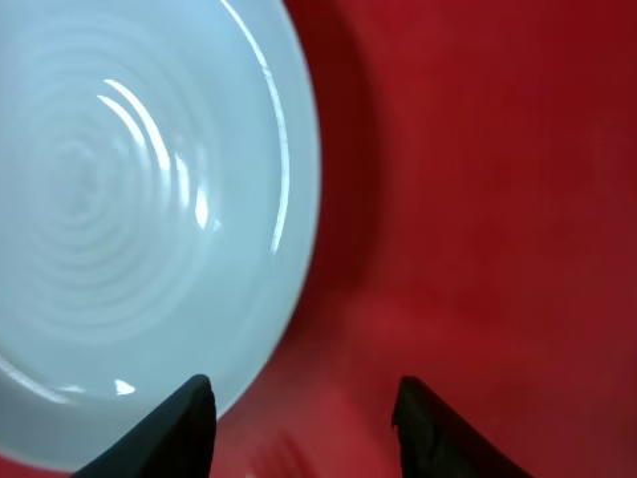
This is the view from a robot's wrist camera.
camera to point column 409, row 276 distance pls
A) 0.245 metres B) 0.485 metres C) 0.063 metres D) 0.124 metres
D) 0.124 metres

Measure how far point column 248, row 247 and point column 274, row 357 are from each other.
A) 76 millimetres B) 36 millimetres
B) 36 millimetres

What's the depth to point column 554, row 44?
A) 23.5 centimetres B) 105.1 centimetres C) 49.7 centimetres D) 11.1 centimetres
D) 11.1 centimetres

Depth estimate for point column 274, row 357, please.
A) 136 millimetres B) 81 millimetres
A) 136 millimetres

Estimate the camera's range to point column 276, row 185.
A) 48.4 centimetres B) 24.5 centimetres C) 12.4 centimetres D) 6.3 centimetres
C) 12.4 centimetres

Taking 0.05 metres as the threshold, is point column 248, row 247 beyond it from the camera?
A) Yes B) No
A) Yes

